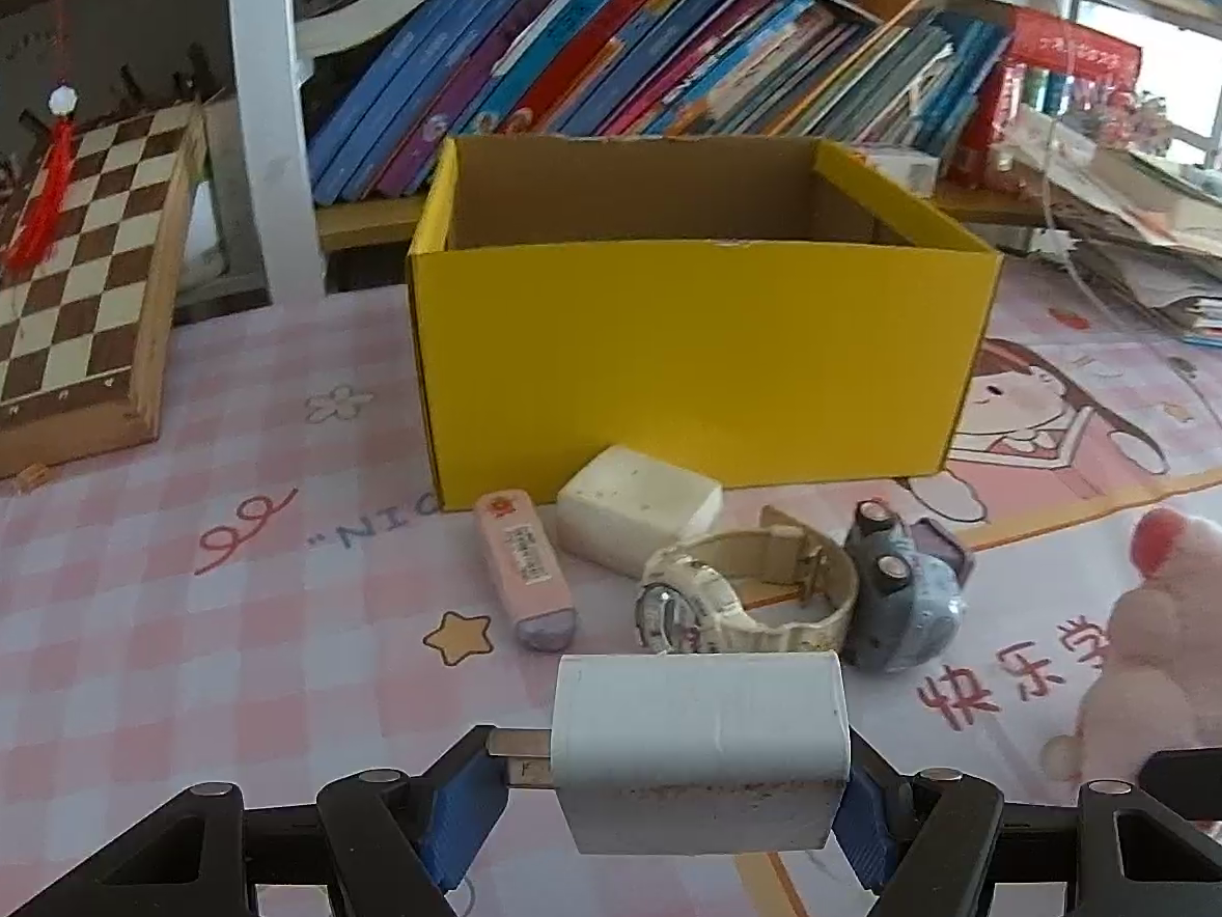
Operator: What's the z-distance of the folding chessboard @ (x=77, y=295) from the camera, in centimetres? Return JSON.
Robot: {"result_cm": 32.9}
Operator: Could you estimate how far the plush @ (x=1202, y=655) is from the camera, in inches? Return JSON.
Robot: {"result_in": 6.7}
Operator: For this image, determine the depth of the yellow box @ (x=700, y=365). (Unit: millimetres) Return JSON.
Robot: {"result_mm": 296}
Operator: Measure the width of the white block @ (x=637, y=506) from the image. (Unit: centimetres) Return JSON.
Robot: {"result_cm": 5.4}
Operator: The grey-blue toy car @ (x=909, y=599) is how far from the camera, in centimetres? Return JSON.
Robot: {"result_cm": 24.5}
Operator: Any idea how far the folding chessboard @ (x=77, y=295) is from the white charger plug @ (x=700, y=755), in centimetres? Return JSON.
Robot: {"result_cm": 44.0}
